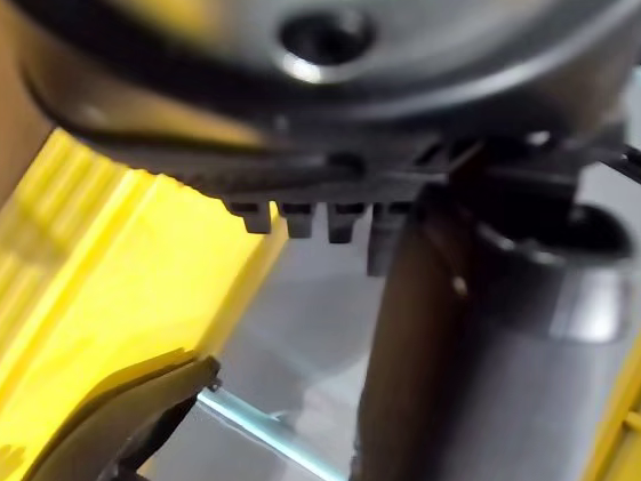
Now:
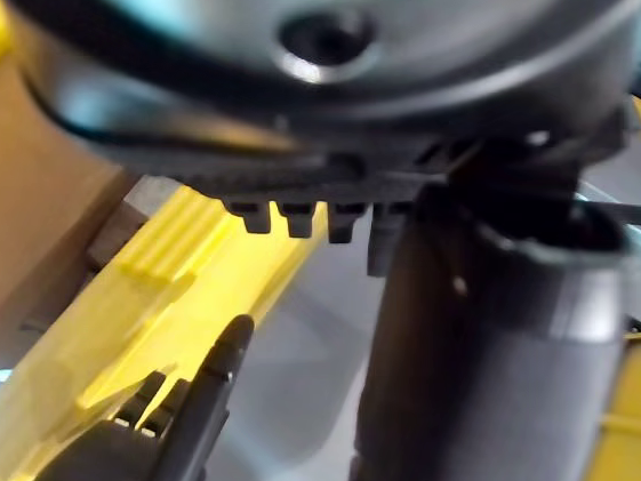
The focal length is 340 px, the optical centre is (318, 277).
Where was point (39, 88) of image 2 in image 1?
on the gripper
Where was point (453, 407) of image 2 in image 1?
on the gripper
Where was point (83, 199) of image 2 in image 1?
hidden
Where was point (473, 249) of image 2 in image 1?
on the gripper
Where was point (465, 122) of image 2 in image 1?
on the gripper
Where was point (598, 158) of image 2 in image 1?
on the gripper
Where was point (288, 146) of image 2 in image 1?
on the gripper
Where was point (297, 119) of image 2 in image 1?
on the gripper
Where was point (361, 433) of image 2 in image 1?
on the gripper
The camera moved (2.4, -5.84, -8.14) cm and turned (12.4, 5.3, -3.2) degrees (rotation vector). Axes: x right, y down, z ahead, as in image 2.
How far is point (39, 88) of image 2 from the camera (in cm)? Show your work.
Same point in image 1: it moves with the camera, so can't triangulate
Depth ≈ 5.0 cm
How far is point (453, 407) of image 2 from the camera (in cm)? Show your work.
Same point in image 1: it moves with the camera, so can't triangulate
Depth ≈ 5.0 cm
